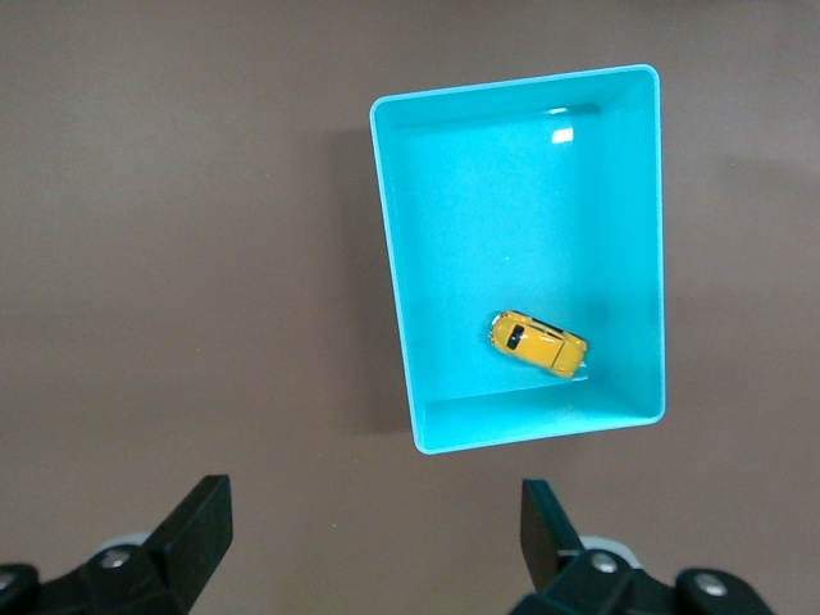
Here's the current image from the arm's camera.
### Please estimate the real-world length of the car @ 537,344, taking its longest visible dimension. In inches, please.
4.2

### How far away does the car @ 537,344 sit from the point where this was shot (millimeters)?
520

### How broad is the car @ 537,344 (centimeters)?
4.5

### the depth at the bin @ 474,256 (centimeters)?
53.2

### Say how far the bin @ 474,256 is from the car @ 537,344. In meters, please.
0.113

